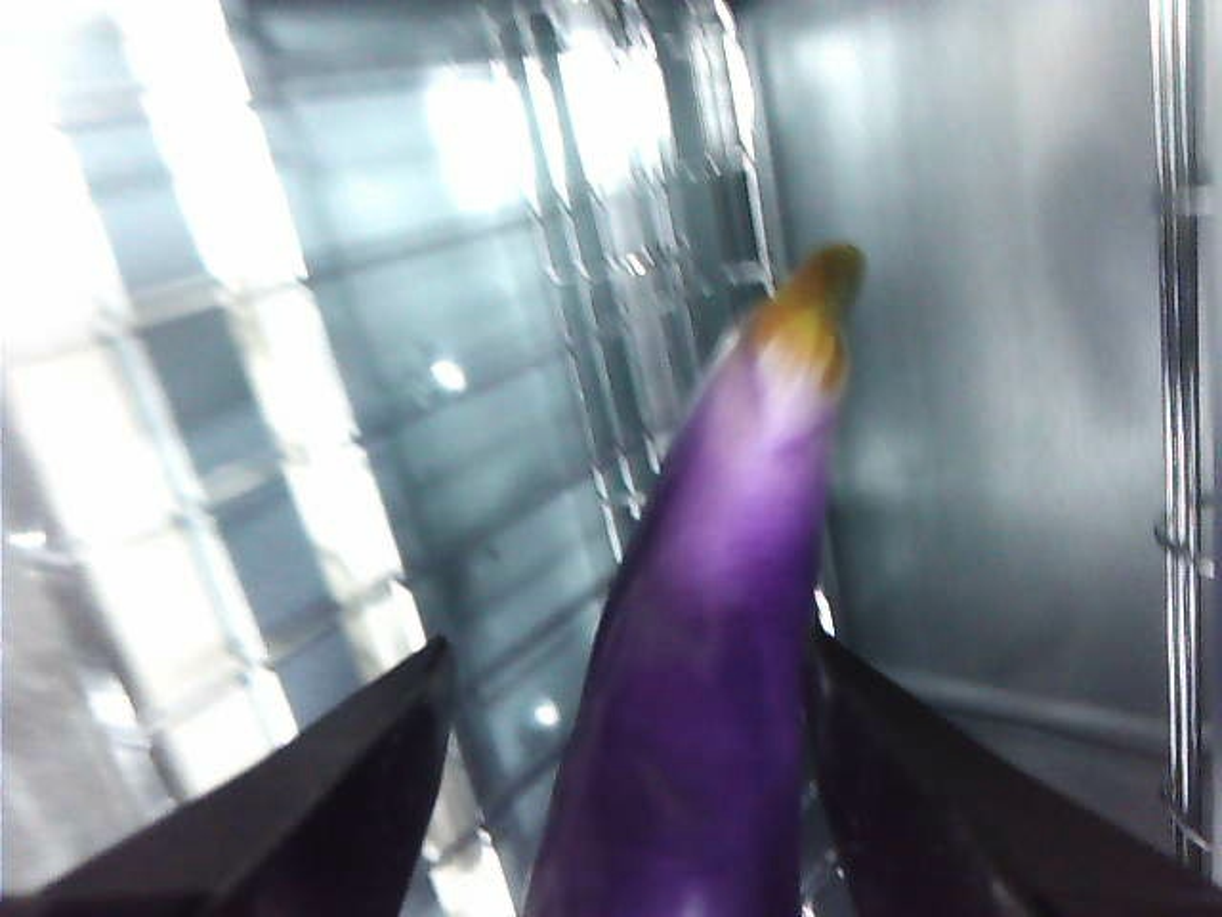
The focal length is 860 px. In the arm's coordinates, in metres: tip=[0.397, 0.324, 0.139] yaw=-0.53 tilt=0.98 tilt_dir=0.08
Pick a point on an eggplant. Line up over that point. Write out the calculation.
Eggplant: at (707, 631)
Where the gripper would land: (633, 662)
Error right in the picture: about -0.006 m (measured parallel to the ground, though from here the point appears right of the landing spot)
Error up in the picture: about 0.006 m
Picture right, in the arm's axes = (cos(yaw), sin(yaw)) = (cos(-0.53), sin(-0.53)) = (0.863, -0.506)
Picture up, in the arm's axes = (-sin(yaw), cos(yaw)) = (0.506, 0.863)
Move = error right * picture right + error up * picture up = -0.006 * (0.863, -0.506) + 0.006 * (0.506, 0.863) = (-0.002, 0.008) m
Target = tip + move = (0.397, 0.324) + (-0.002, 0.008) = (0.395, 0.332) m
Length of the move = sqrt((-0.002)^2 + 0.008^2) = 0.008 m
Lined up before moving (within 0.02 m)? 0.008 < 0.02, so yes
